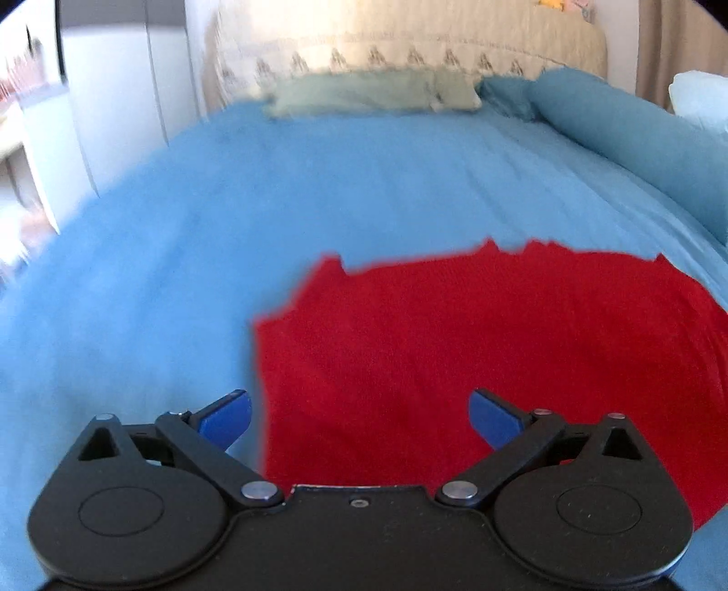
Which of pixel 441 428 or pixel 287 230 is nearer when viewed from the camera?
pixel 441 428

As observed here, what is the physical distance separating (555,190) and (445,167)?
175 mm

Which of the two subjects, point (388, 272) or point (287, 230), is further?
point (287, 230)

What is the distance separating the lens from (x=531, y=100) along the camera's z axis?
2.804 ft

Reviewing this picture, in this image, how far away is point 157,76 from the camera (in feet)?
2.860

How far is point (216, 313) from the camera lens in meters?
0.249

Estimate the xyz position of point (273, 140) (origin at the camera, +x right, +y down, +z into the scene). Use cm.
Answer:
(-18.6, -37.0, 64.1)

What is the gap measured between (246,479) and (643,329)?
0.970ft

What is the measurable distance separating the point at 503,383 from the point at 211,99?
161.9 cm

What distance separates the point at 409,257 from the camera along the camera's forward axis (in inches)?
11.56

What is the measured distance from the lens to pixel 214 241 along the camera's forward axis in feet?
1.084

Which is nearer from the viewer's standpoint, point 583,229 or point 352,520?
point 352,520

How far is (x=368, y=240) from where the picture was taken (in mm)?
318

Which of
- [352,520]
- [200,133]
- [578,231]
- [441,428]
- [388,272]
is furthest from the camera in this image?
[200,133]

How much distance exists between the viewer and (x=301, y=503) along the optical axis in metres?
0.057

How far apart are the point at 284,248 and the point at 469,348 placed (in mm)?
196

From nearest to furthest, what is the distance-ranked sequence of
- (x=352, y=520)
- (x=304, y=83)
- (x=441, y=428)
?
(x=352, y=520)
(x=441, y=428)
(x=304, y=83)

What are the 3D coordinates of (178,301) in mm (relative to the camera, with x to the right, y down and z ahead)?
(-156, -11, 260)

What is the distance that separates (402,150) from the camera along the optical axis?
54.8cm

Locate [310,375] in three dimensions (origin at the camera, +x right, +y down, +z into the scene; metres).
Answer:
(-0.030, 0.036, 0.196)

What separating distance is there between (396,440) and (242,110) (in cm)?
121.2

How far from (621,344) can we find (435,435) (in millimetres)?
166

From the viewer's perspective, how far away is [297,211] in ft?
1.220
